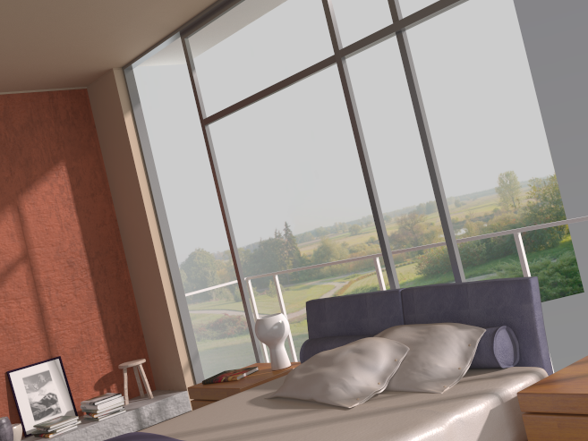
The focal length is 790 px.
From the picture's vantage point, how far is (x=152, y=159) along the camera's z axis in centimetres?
704

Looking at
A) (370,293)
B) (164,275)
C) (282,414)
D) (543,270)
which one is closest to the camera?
(282,414)

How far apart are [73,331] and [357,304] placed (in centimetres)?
341

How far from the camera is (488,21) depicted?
23.7 meters

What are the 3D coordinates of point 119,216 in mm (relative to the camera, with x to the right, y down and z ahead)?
(-1606, -42, 7358)

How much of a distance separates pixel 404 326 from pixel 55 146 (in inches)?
170

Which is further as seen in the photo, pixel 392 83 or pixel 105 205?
pixel 392 83

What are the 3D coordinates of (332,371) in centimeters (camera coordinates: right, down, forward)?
(18, 72, 380)

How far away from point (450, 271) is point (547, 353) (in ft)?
67.1

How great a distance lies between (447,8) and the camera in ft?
13.9

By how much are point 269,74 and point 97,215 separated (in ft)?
56.5

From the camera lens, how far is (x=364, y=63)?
23848 mm

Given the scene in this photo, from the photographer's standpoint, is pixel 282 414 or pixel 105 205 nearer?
pixel 282 414

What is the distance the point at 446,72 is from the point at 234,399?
68.0 ft

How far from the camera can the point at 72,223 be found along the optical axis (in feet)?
23.5

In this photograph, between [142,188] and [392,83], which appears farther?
[392,83]

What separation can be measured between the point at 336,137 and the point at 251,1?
17967 mm

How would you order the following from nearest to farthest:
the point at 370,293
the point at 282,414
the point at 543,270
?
the point at 282,414
the point at 370,293
the point at 543,270

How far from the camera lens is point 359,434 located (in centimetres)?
307

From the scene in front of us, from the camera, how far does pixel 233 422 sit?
12.5 feet

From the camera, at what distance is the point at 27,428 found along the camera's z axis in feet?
21.5

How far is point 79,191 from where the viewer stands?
723 centimetres

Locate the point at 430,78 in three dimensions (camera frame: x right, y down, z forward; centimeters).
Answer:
(411, -429, 2379)
